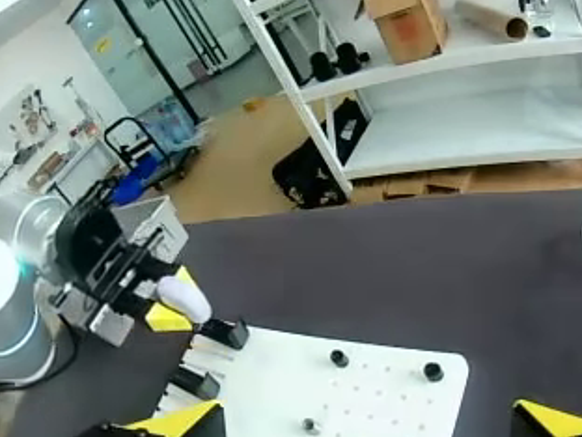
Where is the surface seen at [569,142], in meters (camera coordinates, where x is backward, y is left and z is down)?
(-1.169, -0.992, -0.317)

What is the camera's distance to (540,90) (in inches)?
58.89

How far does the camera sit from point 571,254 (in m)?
0.26

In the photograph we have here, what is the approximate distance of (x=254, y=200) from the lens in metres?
2.35

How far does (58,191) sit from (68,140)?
58.6cm

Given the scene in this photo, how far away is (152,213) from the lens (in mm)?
669

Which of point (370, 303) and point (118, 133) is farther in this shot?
point (118, 133)

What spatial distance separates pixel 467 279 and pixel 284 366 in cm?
17.7

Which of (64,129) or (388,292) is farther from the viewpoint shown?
(64,129)

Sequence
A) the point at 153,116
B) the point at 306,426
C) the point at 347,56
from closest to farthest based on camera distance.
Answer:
the point at 306,426 < the point at 347,56 < the point at 153,116

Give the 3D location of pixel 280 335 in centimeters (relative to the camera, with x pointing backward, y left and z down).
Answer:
(-36.2, 1.2, 10.9)

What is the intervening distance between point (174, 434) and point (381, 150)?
1.75 meters

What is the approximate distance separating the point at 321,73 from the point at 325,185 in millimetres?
565

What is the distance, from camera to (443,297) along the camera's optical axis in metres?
0.30

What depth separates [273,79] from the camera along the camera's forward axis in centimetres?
380.3

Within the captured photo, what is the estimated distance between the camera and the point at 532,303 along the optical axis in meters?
0.26

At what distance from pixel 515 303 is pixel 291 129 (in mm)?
2727

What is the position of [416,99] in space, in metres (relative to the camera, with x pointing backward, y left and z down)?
(-1.886, -0.612, -0.621)

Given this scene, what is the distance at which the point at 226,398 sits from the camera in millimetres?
339

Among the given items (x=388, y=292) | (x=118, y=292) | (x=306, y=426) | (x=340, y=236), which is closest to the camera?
(x=306, y=426)

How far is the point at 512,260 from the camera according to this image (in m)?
0.29

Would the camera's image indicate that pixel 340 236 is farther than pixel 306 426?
Yes

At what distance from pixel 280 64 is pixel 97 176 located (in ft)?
11.44
